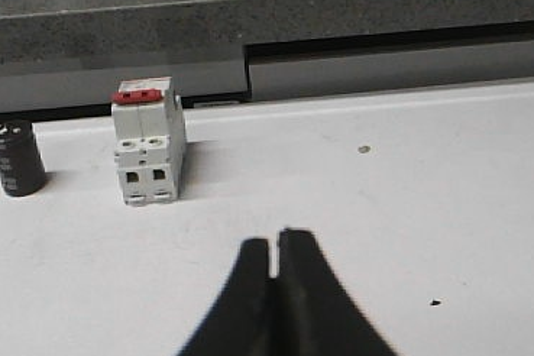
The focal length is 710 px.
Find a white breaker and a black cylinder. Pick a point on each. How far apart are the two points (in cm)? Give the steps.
White breaker: pixel (149, 122), depth ~ 46.6 cm
Black cylinder: pixel (13, 148), depth ~ 48.4 cm
Gap across the image ~ 9.6 cm
Depth gap = 48.4 - 46.6 = 1.8 cm
Straight-line distance = sqrt(gap across the image**2 + depth gap**2) = sqrt(9.6**2 + 1.8**2) = 9.8 cm
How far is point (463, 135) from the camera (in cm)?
51.8
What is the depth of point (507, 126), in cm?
52.3
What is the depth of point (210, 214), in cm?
45.9
